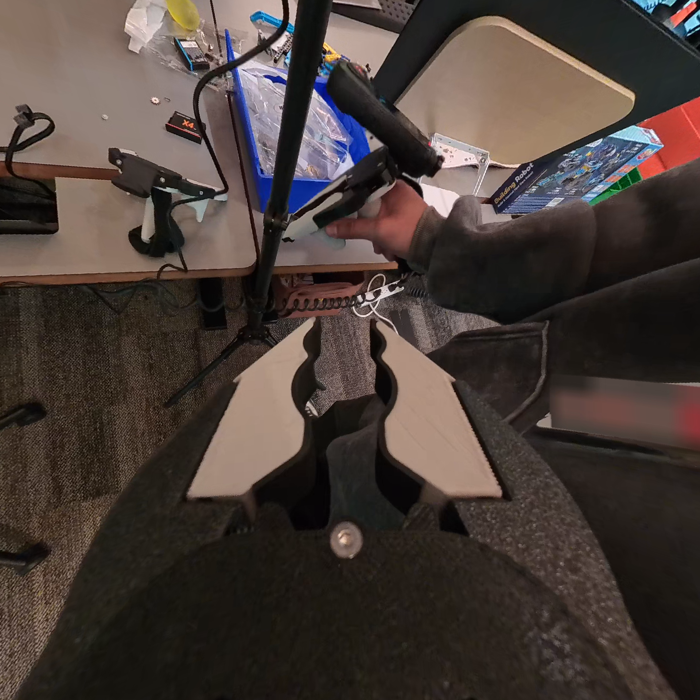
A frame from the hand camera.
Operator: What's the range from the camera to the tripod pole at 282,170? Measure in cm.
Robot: 31.1 cm
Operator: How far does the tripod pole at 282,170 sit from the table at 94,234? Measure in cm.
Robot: 33.6 cm
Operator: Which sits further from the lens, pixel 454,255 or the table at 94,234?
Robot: the table at 94,234
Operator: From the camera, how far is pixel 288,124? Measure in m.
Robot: 0.266 m
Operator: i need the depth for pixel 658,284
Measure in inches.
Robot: 7.5 in
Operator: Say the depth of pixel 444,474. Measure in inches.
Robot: 2.6 in
